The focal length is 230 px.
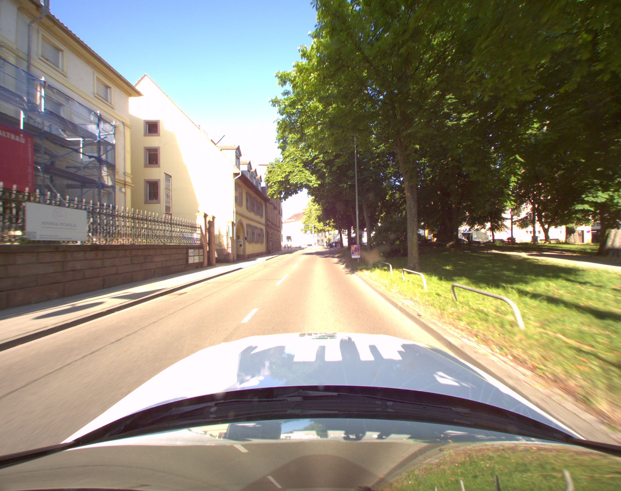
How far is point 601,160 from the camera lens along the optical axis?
10.3 m

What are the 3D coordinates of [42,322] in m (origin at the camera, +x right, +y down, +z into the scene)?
(-5.49, 1.55, 4.68)

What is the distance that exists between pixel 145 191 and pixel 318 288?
2032 cm

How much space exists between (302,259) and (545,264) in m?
15.8

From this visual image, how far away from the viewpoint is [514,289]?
5.66 metres

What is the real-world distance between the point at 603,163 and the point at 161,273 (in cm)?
2020

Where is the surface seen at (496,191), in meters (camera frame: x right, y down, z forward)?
(22.53, -6.44, 28.79)

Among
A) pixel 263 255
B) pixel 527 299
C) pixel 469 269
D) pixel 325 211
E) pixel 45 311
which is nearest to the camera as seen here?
pixel 527 299

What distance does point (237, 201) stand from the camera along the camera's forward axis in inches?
883

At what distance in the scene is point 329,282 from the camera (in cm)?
899

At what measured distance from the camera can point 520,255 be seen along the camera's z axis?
483 inches

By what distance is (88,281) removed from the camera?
7.35 metres

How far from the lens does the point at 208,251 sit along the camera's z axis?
15861 millimetres

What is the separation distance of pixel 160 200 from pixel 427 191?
76.3 feet

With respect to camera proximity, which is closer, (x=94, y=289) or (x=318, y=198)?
(x=94, y=289)

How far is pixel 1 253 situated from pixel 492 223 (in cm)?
4834

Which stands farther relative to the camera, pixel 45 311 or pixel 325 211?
pixel 325 211

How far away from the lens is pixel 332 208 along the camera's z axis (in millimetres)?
36015

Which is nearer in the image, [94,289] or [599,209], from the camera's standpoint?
[94,289]

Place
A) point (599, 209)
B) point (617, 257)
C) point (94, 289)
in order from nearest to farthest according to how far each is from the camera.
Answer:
point (94, 289), point (617, 257), point (599, 209)

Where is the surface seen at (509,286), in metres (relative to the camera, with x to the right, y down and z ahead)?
(5.01, 1.07, 5.98)

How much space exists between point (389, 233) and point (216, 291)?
40.9 ft

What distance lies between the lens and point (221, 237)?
2032cm
